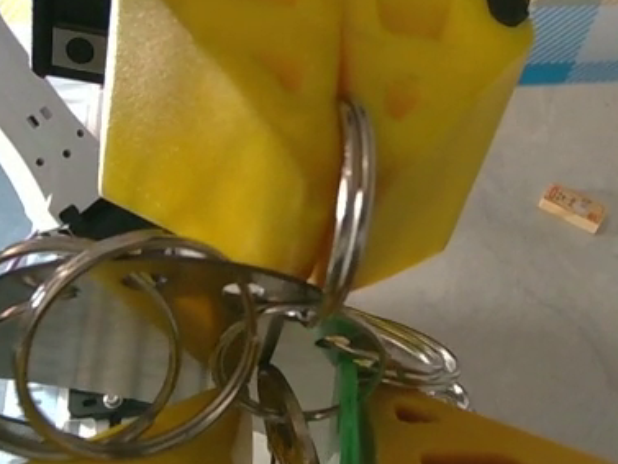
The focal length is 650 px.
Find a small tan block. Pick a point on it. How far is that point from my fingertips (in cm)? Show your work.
Where the fingertips would meet: at (302, 420), depth ≈ 9.3 cm
Small tan block: at (574, 209), depth ≈ 64.1 cm
Ahead = object depth − fingertip depth = 64.1 − 9.3 = 54.8 cm
Right of the fingertips ≈ 28.1 cm
Down from the fingertips ≈ -0.4 cm
Distance = √(ahead² + right² + down²) = √(54.8² + 28.1² + (-0.4)²) = 61.6 cm
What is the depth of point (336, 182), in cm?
5.8
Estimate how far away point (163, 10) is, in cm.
6.5
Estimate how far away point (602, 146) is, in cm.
72.6
